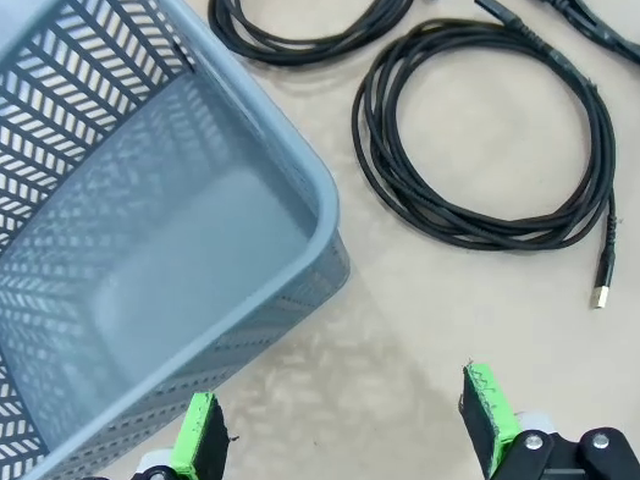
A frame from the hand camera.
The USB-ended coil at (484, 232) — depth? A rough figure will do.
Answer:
Roughly 24 cm.
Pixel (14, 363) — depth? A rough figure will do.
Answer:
Roughly 30 cm.
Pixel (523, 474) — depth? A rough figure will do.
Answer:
Roughly 8 cm.
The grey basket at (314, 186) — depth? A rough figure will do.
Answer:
Roughly 14 cm.
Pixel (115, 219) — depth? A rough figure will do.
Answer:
Roughly 30 cm.
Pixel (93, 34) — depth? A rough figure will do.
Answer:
Roughly 24 cm.
